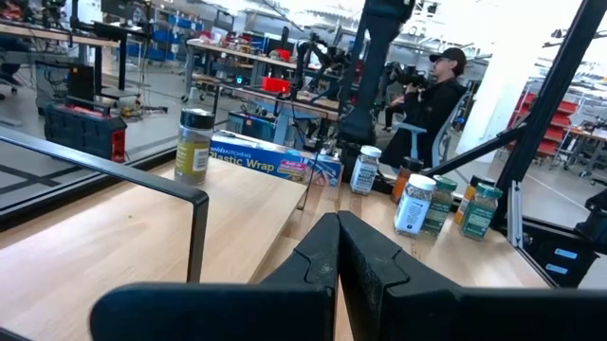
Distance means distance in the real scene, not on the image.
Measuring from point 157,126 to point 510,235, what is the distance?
10.648 ft

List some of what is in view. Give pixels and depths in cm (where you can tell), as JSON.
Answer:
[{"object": "blue box", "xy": [275, 160], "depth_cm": 67.4}, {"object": "seated person", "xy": [438, 90]}]

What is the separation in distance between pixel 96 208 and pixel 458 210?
0.653 metres

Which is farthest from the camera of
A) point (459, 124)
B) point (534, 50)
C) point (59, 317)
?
point (459, 124)

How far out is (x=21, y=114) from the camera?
2.534m

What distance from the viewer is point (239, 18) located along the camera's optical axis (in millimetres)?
3750

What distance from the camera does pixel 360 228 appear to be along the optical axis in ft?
0.292

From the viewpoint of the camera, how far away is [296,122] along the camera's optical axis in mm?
2274

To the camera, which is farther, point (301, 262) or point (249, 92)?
point (249, 92)

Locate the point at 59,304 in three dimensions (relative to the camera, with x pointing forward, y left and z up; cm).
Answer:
(22.3, 18.1, -9.7)

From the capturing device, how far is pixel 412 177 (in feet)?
1.784

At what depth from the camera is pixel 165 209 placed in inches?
14.70

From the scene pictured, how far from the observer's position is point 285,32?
11.774ft

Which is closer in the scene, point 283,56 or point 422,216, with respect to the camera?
point 422,216

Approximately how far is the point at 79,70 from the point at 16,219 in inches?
121.02

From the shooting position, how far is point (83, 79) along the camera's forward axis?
2.758 metres

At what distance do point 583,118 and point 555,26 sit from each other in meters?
1.248

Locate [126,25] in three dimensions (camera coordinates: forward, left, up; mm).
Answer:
(3281, 1933, 1598)
